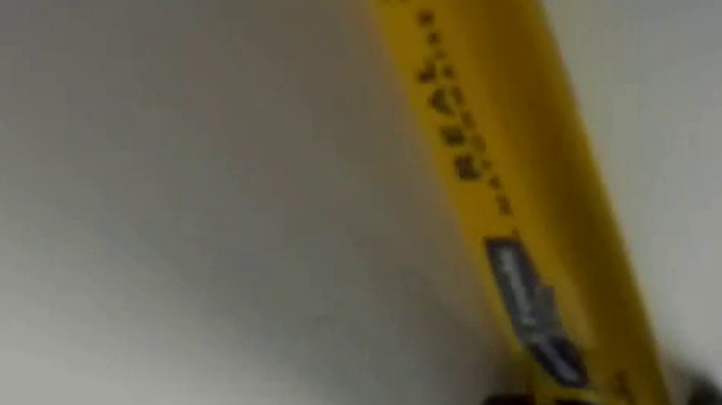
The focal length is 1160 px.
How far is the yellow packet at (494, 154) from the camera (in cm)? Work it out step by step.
Actual size ≈ 1.9 cm
Edge pixels: (439, 175), (583, 123)
Apparent size = √((583 - 439)² + (175 - 123)²) = 153 px
Distance = focal length × actual size / apparent size = 1160 × 1.9 / 153 = 14.4 cm
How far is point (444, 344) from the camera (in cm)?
16.6
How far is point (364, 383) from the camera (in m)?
0.17
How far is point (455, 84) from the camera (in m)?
0.14
